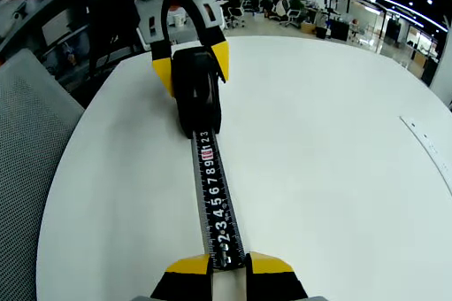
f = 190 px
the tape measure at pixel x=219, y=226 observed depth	12 centimeters
